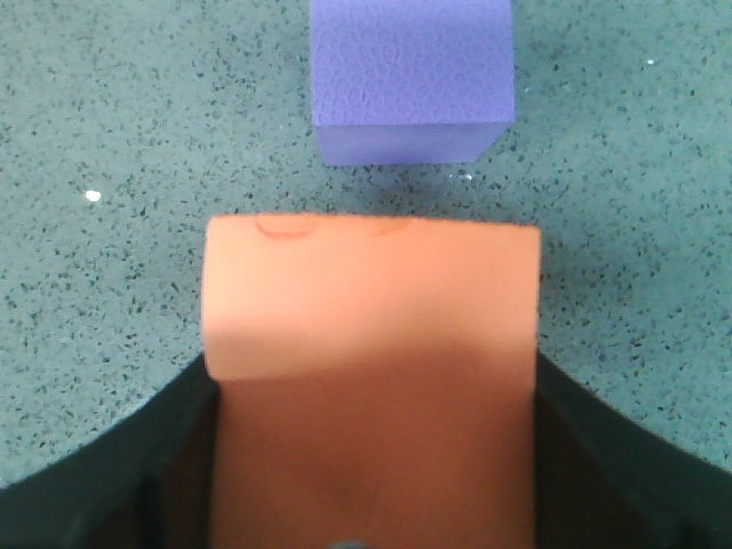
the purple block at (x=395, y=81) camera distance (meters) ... 0.167
